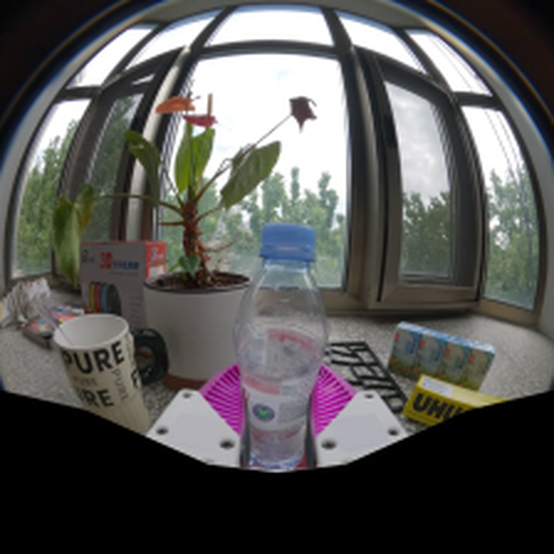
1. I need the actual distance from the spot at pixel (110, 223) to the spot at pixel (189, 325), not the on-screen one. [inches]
Around 22.3 in, point to point.
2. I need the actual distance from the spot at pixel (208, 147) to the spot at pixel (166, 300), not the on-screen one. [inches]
Around 11.4 in, point to point.
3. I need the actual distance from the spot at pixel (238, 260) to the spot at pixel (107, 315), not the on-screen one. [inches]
Around 19.7 in, point to point.
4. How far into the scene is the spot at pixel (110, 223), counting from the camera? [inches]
20.4 in or so.
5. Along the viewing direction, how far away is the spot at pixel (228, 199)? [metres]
0.292 m.
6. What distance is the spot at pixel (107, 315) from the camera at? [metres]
The spot at pixel (107, 315) sits about 0.180 m away.
